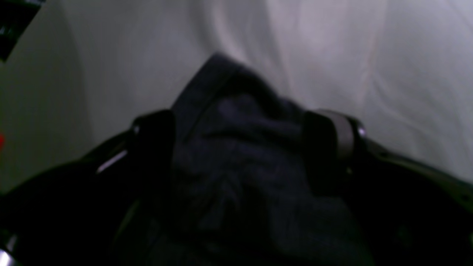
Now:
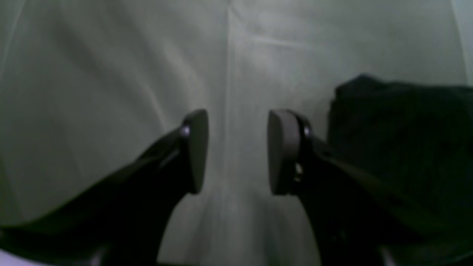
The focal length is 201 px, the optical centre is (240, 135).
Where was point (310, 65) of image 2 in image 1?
[432, 150]
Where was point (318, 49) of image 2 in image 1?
[440, 138]
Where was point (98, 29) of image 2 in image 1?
[243, 43]
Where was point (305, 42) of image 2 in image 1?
[431, 127]
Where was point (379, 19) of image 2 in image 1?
out of view
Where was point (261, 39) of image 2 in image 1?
[395, 111]
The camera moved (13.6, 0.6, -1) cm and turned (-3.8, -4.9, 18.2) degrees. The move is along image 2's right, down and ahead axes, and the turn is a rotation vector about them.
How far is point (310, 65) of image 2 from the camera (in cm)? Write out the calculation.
In image 1: (432, 150)
Lens distortion: small
With the camera's turn undone = (432, 150) rotated by (3.8, 4.9, -18.2) degrees = (462, 68)
Parallax in x = 462 - 310 = 152 px
Pixels from centre = 462 - 240 = 222 px
Depth = (focal length * move right - pixels from centre * move ahead) / parallax = (201 * 13.6 - 222 * (-1)) / 152 = (2733.6 - (-222)) / 152 = 2955.6 / 152 = 19.4 cm
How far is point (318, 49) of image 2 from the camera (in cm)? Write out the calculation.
In image 1: (440, 138)
Lens distortion: small
With the camera's turn undone = (440, 138) rotated by (3.8, 4.9, -18.2) degrees = (467, 52)
Parallax in x = 467 - 318 = 149 px
Pixels from centre = 467 - 240 = 227 px
Depth = (focal length * move right - pixels from centre * move ahead) / parallax = (201 * 13.6 - 227 * (-1)) / 149 = (2733.6 - (-227)) / 149 = 2960.6 / 149 = 19.9 cm
